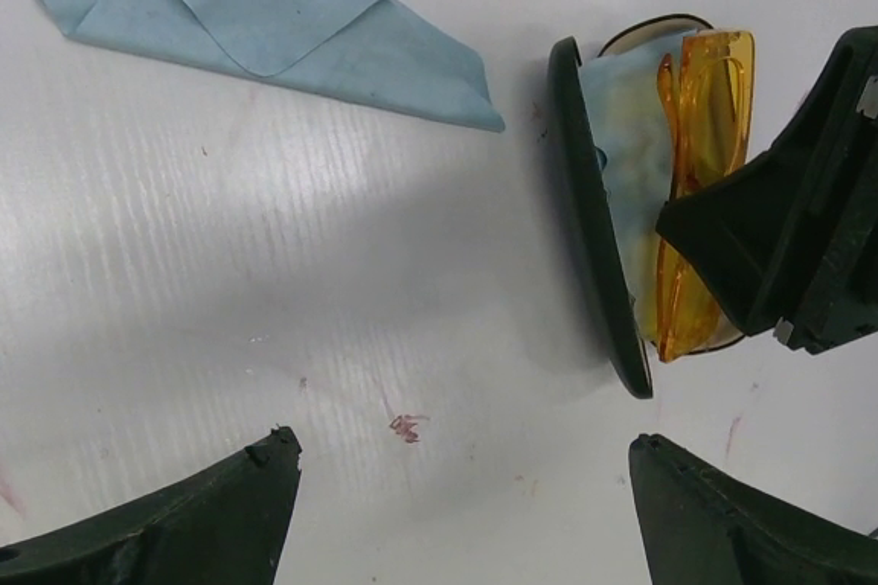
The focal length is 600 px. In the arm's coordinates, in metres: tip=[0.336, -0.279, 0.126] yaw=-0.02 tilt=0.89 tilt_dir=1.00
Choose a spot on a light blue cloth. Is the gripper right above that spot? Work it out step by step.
Light blue cloth: pixel (363, 52)
Going straight down, the gripper lands at: (328, 386)
Offset right in the image ≈ 0.014 m
Offset up in the image ≈ 0.127 m
Image right, in the arm's axes = (cos(yaw), sin(yaw)) = (cos(-0.02), sin(-0.02)) = (1.000, -0.020)
Image up, in the arm's axes = (-sin(yaw), cos(yaw)) = (0.020, 1.000)
Move = offset right * image right + offset up * image up = 0.014 * (1.000, -0.020) + 0.127 * (0.020, 1.000) = (0.017, 0.127) m
New position = tip + move = (0.336, -0.279) + (0.017, 0.127) = (0.353, -0.152) m
Length of the move = sqrt(0.017^2 + 0.127^2) = 0.128 m
Lined up (within 0.02 m)? 0.128 >= 0.02, so no
